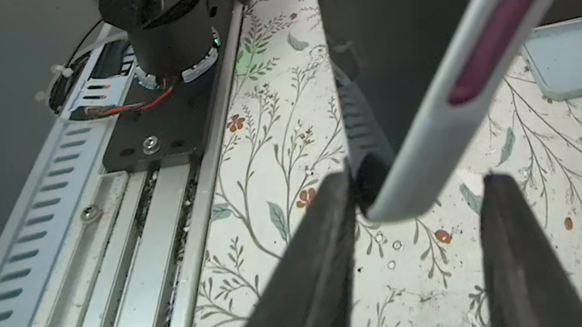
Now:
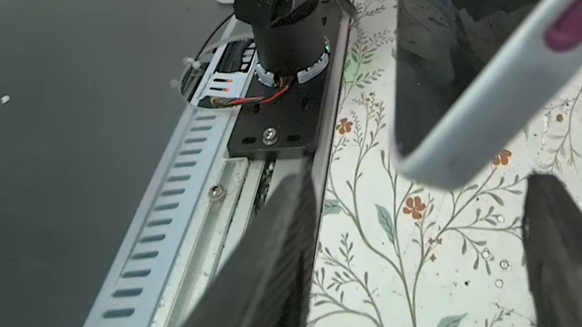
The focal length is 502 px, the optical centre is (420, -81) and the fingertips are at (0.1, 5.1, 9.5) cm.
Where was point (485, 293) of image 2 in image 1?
[377, 276]
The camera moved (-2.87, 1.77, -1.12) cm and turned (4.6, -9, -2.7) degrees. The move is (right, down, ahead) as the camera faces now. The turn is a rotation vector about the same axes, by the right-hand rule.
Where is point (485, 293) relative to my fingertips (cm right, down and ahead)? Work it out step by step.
Same point in image 1: (377, 276)
Lens distortion: small
Without the rotation = (377, 276) rotated by (-4.6, 9, 2.7) degrees = (437, 338)
Parallax in x = 437 − 485 = -48 px
Pixels from centre = 437 − 420 = 17 px
Depth = (focal length × move right − pixels from centre × move ahead) ÷ parallax = (502 × (-2.87) − 17 × (-1.12)) ÷ (-48) = (-1440.74 − (-19.04)) ÷ (-48) = -1421.7 ÷ (-48) = 29.6 cm
Right of the camera ≈ 3.8 cm
Down from the camera ≈ 20.6 cm
From the fingertips = (right, down, depth) − fingertips = (3.8, 20.6, 29.6) − (0.1, 5.1, 9.5) = (3.7, 15.5, 20.1) cm
Is that point where the fingertips would close? no
